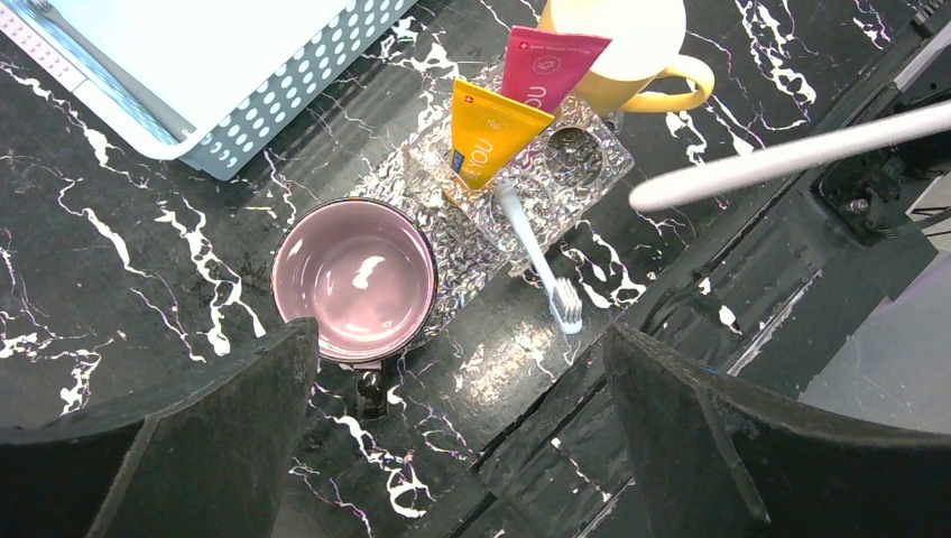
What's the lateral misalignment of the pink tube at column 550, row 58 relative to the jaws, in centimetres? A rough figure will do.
4cm right.
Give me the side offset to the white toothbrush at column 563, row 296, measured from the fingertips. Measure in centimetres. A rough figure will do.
4cm right.
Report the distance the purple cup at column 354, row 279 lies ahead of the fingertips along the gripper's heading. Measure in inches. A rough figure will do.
5in.
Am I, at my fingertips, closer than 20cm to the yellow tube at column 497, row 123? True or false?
True.
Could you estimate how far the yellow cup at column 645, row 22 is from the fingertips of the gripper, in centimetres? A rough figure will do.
23cm.
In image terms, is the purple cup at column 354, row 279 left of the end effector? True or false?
True.
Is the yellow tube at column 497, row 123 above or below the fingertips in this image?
Above.
